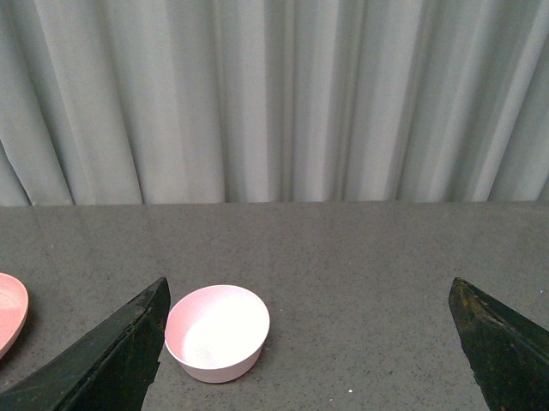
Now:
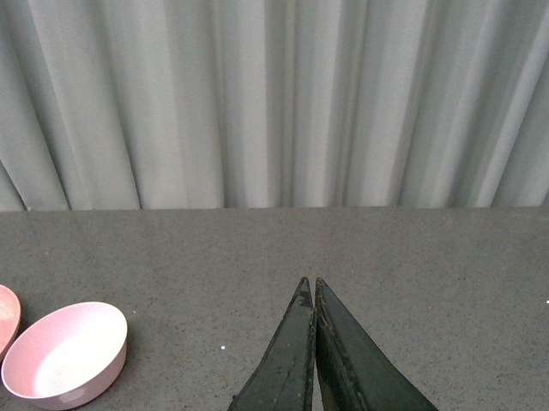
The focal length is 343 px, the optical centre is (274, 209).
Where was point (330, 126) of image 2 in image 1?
[329, 121]
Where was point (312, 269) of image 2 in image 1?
[311, 260]
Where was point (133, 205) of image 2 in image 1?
[135, 200]
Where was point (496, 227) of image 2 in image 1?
[492, 220]
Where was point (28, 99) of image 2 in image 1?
[33, 96]
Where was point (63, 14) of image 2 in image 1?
[68, 12]
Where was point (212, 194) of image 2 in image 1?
[213, 189]
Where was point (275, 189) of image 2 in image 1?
[275, 184]
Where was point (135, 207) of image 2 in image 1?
[138, 202]
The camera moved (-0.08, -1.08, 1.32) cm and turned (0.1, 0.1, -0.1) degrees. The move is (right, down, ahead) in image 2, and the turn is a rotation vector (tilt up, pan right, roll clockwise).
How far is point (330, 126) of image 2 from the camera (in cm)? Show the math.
Same point in image 1: (329, 121)
Lens distortion: small
Corrected for the turn = (329, 121) rotated by (-0.1, -0.1, 0.1) degrees = (329, 122)
Shift in y = 122 - 126 = -4 px, too small to triangulate
Depth: about 65.4 cm
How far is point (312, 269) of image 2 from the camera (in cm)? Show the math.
Same point in image 1: (311, 260)
Lens distortion: small
Corrected for the turn = (311, 260) rotated by (-0.1, -0.1, 0.1) degrees = (310, 261)
Shift in y = 261 - 269 = -8 px, too small to triangulate
Depth: about 55.0 cm
